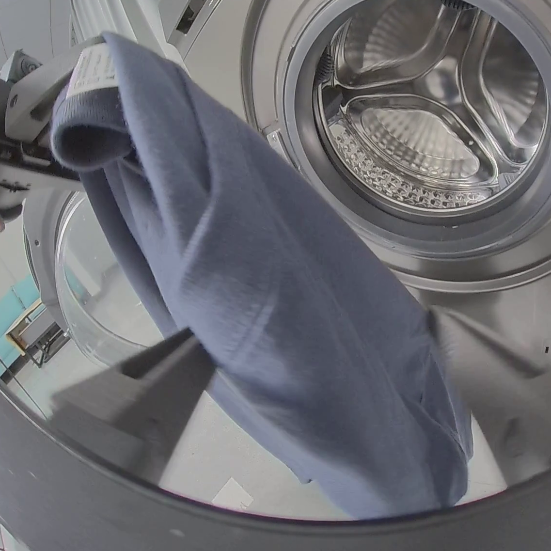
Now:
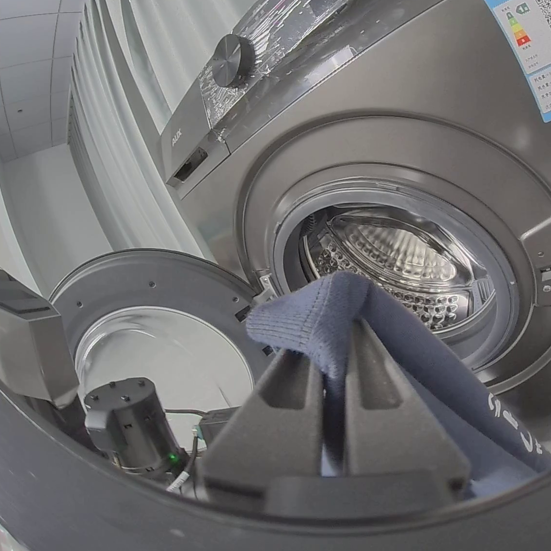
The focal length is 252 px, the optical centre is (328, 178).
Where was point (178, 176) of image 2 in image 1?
[180, 27]
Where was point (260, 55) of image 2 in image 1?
out of view
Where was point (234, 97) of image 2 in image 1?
out of view
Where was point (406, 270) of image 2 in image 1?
[425, 159]
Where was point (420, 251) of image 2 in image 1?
[442, 137]
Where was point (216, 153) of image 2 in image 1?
out of view
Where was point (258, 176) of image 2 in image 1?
out of view
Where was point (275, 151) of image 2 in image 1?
out of view
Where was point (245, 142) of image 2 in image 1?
out of view
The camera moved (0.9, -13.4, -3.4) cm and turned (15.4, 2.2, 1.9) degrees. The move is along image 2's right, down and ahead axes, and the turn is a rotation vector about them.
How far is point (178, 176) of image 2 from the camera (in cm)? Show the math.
In image 1: (180, 27)
Lens distortion: too large to triangulate
Depth by eye ≈ 41.0 cm
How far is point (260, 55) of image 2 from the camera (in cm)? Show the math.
In image 1: out of view, so can't triangulate
Depth by eye ≈ 24.4 cm
